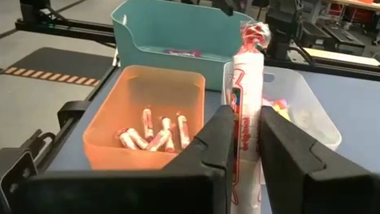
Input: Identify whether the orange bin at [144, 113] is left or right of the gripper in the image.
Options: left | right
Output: left
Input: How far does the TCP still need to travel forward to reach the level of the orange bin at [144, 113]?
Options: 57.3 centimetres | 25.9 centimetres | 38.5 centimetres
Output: 25.9 centimetres
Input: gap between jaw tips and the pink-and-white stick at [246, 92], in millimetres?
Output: 13 millimetres
